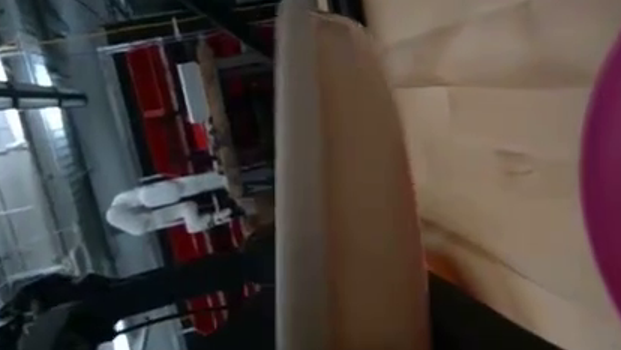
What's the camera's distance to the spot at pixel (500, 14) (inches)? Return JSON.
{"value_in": 12.5}
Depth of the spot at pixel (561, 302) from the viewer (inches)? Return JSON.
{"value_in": 12.3}
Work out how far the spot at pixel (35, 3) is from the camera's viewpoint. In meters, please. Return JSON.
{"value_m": 4.476}
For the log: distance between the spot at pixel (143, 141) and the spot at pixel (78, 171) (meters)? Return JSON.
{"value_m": 0.807}
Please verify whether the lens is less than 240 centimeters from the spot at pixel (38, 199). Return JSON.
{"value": false}
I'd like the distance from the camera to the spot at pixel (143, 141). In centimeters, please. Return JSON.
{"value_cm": 454.0}
